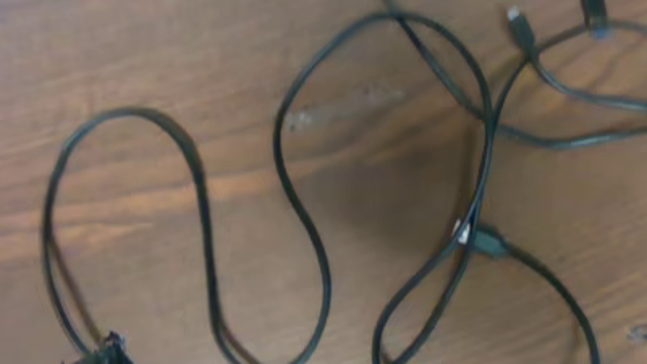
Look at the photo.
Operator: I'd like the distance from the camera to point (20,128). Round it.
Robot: Roughly 15 inches from the viewpoint.
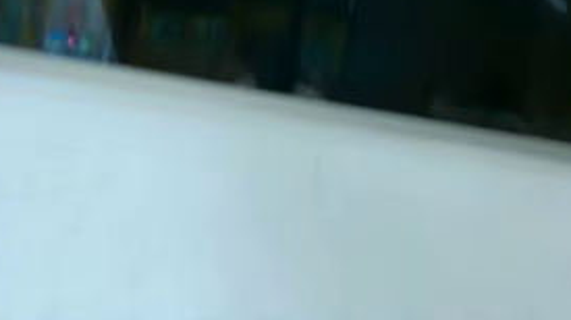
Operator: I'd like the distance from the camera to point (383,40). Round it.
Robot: Roughly 25 inches from the viewpoint.
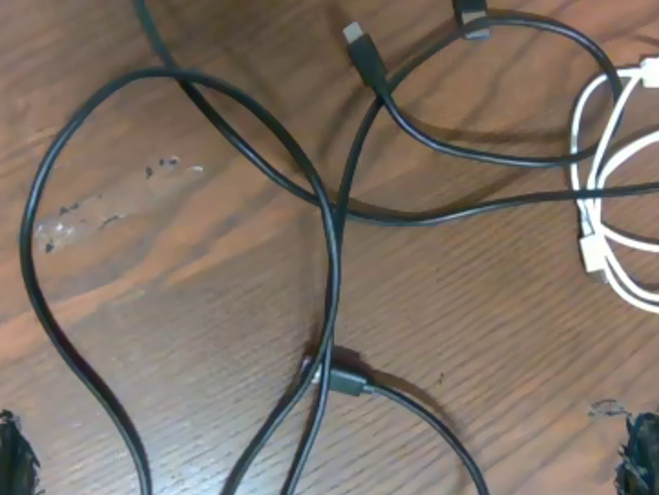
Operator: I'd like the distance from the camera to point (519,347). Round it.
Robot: Roughly 11 inches from the viewpoint.
